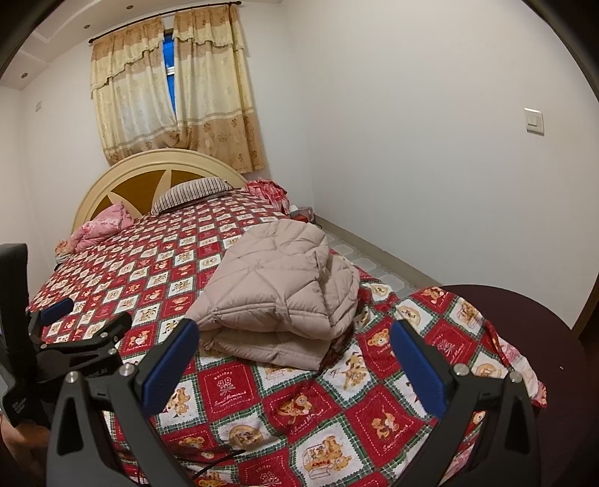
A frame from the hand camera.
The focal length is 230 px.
Operator: Let me know the depth of the spot at pixel (365,104). Use centimetres.
Robot: 116.4
Operator: Distance to the spot at pixel (169,171) exceeds distance to the spot at pixel (453,248) by how much? Use centimetres.
Robot: 66.7
Operator: Is the spot at pixel (376,139) nearer the camera than the spot at pixel (447,290), or is it the reverse?
Robot: spot at pixel (447,290)
Operator: camera to the spot at pixel (407,168) distance pls
Use centimetres.
Robot: 110.9
Operator: Taking depth into account, what's the distance between the spot at pixel (447,290) and the spot at pixel (453,248)? Use centimetres.
Robot: 81.2
Operator: What's the camera depth reading for the spot at pixel (217,418)? Use centimetres.
Robot: 23.9
